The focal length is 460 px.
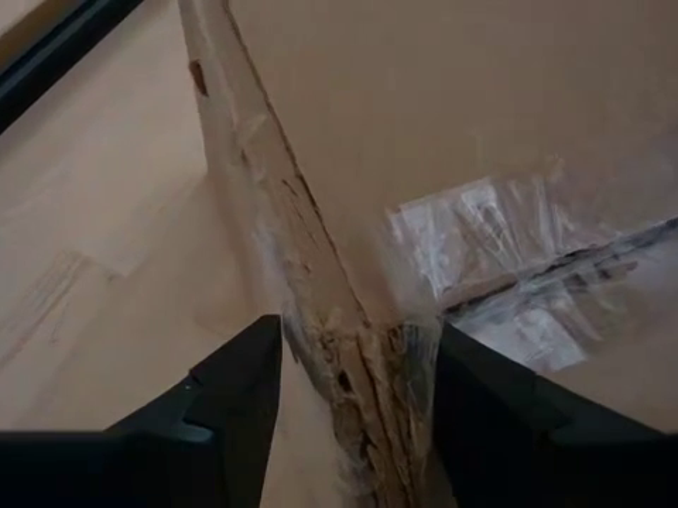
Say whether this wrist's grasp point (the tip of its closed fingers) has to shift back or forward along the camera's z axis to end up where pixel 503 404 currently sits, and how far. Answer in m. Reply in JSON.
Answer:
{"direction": "back", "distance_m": 0.041}

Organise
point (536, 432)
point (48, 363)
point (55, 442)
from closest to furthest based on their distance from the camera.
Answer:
point (55, 442)
point (536, 432)
point (48, 363)

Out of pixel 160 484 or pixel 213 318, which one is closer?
pixel 160 484

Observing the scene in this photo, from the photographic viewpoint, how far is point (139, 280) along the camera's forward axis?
0.247 m

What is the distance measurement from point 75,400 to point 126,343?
36 millimetres

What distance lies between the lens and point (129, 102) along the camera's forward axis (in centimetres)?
28.9

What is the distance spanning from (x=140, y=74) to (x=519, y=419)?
0.318 metres

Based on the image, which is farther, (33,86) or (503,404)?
(33,86)

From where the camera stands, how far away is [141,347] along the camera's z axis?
9.22 inches

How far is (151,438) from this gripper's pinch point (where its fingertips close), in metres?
0.074

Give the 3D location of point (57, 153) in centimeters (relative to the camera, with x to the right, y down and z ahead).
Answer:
(-17.4, -6.2, 26.9)

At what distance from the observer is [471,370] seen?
79mm

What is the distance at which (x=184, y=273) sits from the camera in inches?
9.94

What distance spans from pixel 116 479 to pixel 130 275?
23.6 centimetres

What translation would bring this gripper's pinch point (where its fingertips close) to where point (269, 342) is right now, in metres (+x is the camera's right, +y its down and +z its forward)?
(-0.016, -0.003, -0.021)

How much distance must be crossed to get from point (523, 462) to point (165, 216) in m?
0.242

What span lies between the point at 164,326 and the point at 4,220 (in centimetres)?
11.5

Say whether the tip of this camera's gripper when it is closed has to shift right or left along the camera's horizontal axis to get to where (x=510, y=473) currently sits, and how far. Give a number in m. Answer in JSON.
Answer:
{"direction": "right", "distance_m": 0.022}

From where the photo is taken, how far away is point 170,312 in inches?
9.56

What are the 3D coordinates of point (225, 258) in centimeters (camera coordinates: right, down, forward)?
(-6.5, 0.3, 25.6)

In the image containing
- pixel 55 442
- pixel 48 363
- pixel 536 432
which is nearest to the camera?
pixel 55 442

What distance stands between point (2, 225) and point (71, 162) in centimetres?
5.3

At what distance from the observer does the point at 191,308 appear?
244 mm

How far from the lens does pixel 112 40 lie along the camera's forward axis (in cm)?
30.6

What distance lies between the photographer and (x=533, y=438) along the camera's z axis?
61 millimetres

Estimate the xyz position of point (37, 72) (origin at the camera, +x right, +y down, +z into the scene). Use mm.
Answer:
(-195, -117, 281)
